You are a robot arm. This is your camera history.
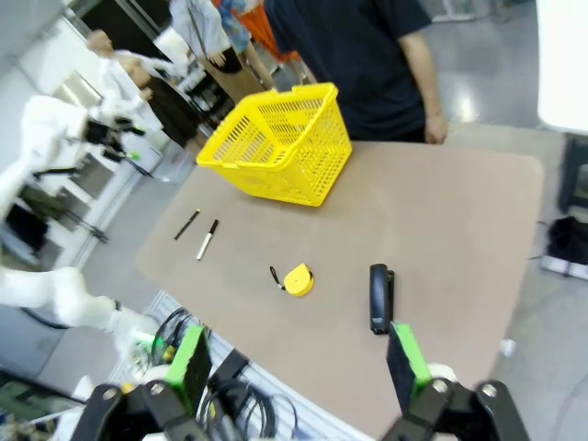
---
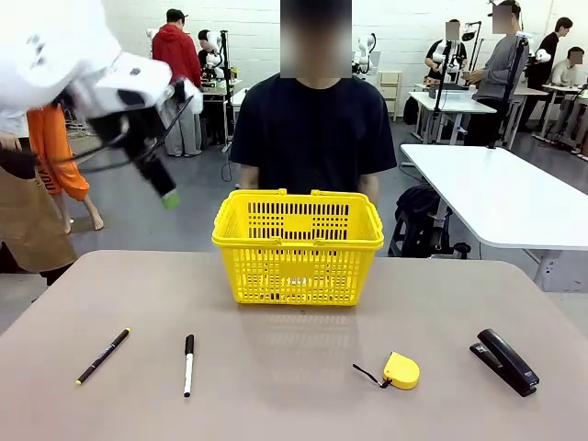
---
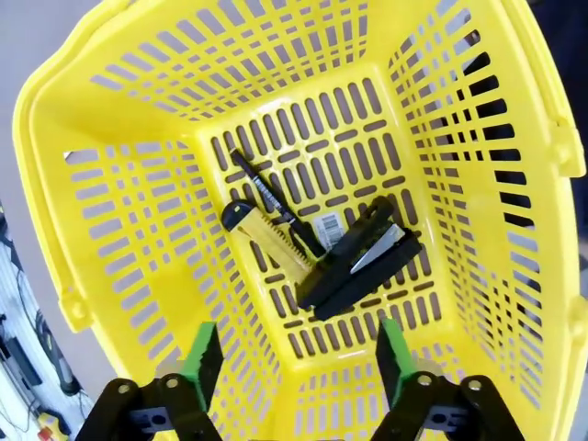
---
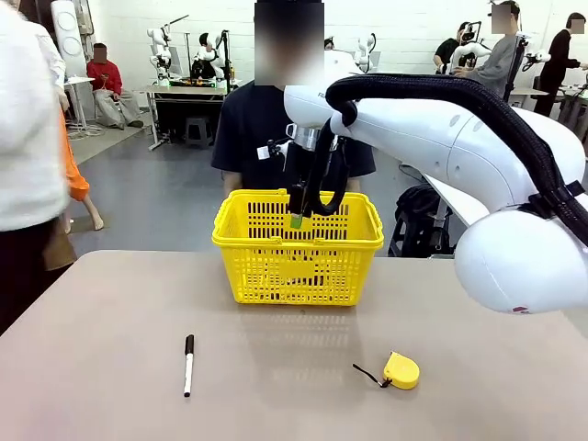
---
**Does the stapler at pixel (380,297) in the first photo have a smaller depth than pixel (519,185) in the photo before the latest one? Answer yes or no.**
no

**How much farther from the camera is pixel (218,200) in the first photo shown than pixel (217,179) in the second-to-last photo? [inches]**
29.2 in

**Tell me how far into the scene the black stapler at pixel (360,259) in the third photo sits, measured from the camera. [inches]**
approximately 10.9 in

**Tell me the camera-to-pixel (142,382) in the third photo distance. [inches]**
approximately 6.7 in

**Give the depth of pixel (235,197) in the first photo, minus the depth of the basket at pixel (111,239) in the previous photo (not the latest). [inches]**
32.3 in

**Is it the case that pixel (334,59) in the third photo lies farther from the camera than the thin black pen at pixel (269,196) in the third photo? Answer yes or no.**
no

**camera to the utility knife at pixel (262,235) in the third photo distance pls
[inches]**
approximately 12.0 in

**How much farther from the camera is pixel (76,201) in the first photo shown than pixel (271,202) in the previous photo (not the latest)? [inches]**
137.6 in

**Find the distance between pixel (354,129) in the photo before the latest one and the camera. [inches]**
approximately 11.5 in

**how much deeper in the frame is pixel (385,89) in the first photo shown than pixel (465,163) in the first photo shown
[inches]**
approximately 10.0 in

